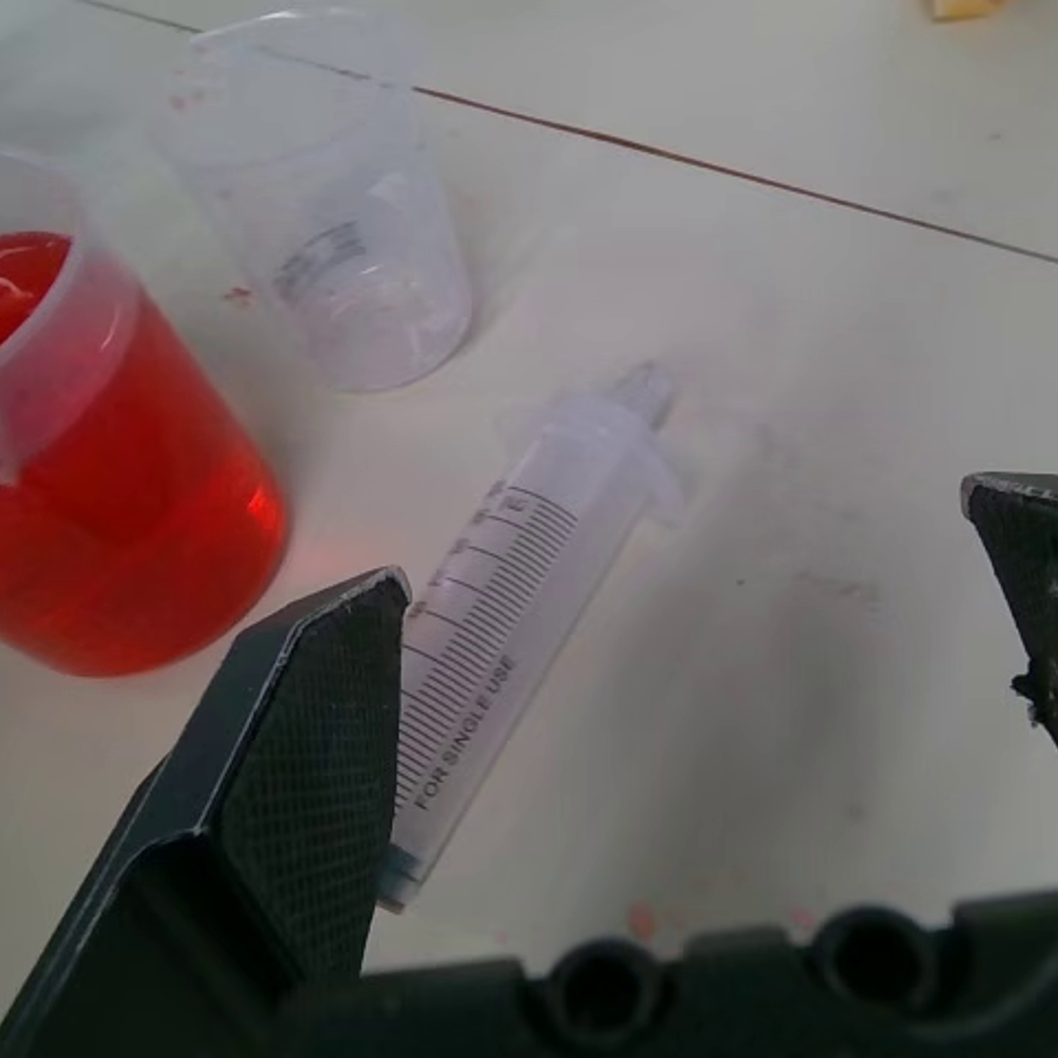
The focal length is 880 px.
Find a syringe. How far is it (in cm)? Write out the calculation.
Pixel: (505, 629)
Edge pixels: (433, 576), (554, 660)
Size in the image = √((554 − 433)² + (660 − 576)²) = 147 px
Physical size ≈ 3.4 cm
Depth = focal length × physical size / size in the image = 880 × 3.4 / 147 = 20.4 cm
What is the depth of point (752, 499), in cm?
22.4
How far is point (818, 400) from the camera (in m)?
0.239
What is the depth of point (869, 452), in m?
0.230
